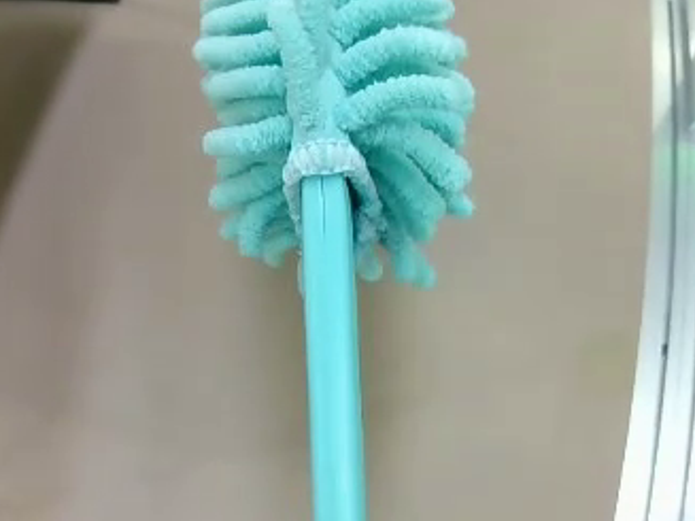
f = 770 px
**How far away does pixel [5, 90] sit from the point where this was shot? In meters, please.**
0.512

**Which sits in front relative to the camera, pixel [149, 305] or pixel [687, 152]?**
pixel [149, 305]

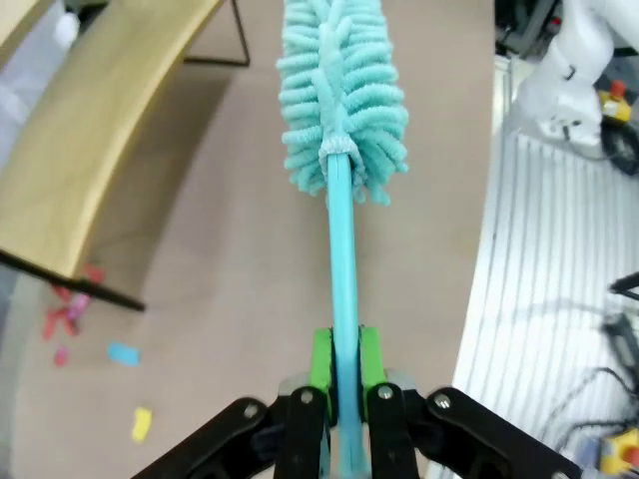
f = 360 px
**How far away does pixel [212, 399] sit from the point where this was shot? In meters, please.**
0.395

**Which sits in front relative to the camera, pixel [247, 374] or pixel [565, 412]?**
pixel [247, 374]

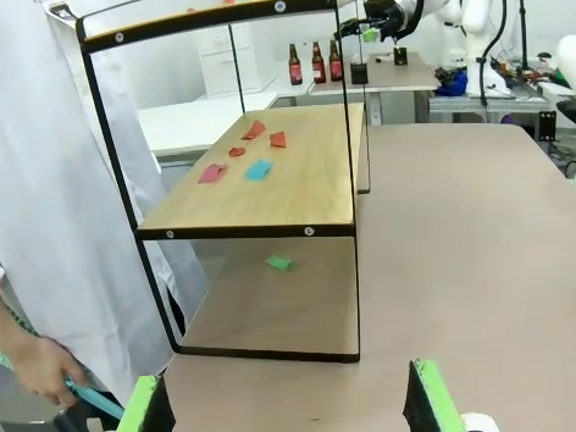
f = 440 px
**How far away does pixel [353, 311] sit from the point where this was shot? In meters, please.**
0.500

**Which sits in front relative to the camera, pixel [14, 260] or pixel [541, 187]?**
pixel [14, 260]

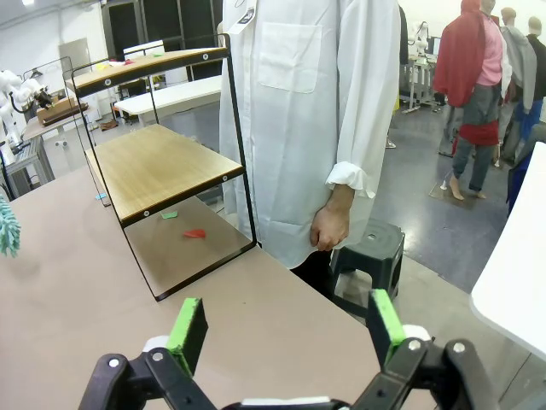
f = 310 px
**How far away does pixel [511, 332] sit from the point where this was shot? In meters, please.**
0.342

**Which sits in front relative to the camera, pixel [479, 264] or pixel [508, 161]?**
pixel [479, 264]

